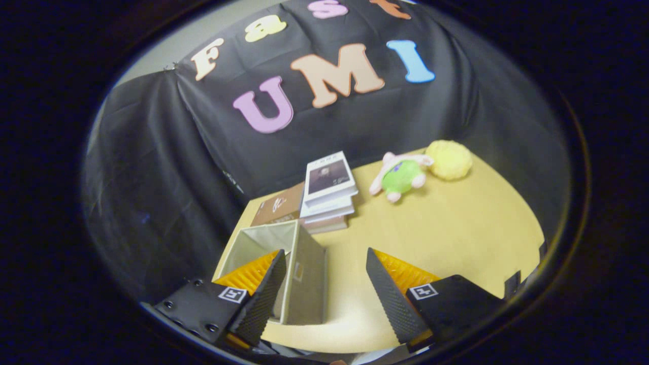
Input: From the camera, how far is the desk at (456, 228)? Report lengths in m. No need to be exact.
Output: 0.32m
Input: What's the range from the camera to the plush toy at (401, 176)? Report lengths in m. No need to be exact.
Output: 0.46m
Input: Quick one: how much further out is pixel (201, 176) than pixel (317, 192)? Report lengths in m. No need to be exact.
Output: 0.28m
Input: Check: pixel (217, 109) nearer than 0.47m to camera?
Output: no
